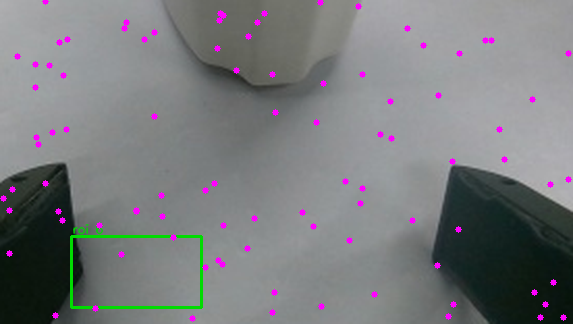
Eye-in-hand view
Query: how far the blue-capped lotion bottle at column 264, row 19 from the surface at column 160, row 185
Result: Approx. 4.5 cm
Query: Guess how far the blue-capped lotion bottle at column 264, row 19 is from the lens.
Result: Approx. 10.4 cm
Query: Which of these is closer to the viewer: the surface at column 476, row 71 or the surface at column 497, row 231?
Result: The surface at column 497, row 231
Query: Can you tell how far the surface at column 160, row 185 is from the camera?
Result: Approx. 10.6 cm
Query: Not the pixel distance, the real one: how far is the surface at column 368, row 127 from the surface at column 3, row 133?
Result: Approx. 9.4 cm
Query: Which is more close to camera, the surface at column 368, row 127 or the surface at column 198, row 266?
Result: The surface at column 198, row 266
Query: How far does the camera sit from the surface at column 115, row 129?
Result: Approx. 11.2 cm
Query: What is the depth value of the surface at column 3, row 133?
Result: Approx. 10.7 cm
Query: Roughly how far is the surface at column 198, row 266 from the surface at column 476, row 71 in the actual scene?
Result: Approx. 9.5 cm
